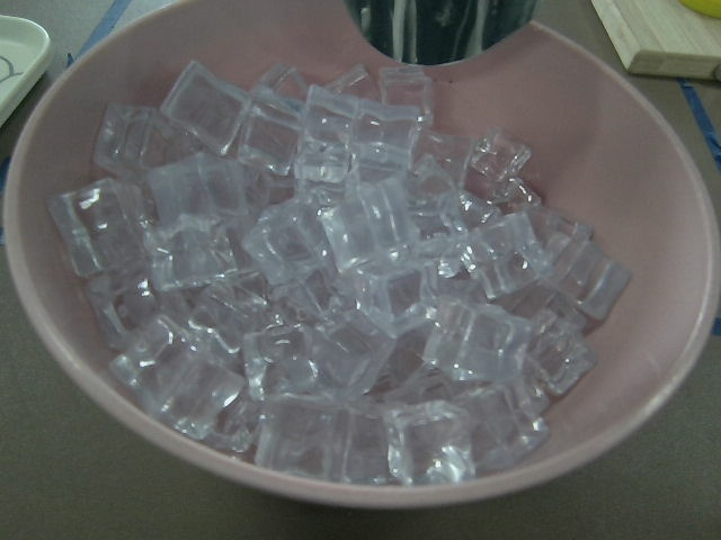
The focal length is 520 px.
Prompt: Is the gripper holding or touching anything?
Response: No gripper fingers can be clearly made out, so I can't tell that it is holding or touching anything.

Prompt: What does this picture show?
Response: It shows a pink bowl holding a pile of clear cubes that look like ice, on a grey-brown surface.

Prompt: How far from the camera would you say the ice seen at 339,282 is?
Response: around 0.174 metres

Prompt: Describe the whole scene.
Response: A large pink bowl full of clear, ice-like cubes takes up most of the view. A dark, shiny rounded object reaches in over the bowl from the top edge. Around it are a grey-brown surface with strips of blue tape, part of a white dish at the left and the corner of a wooden board at the upper right.

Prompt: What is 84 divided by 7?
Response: 84 divided by 7 is 12.

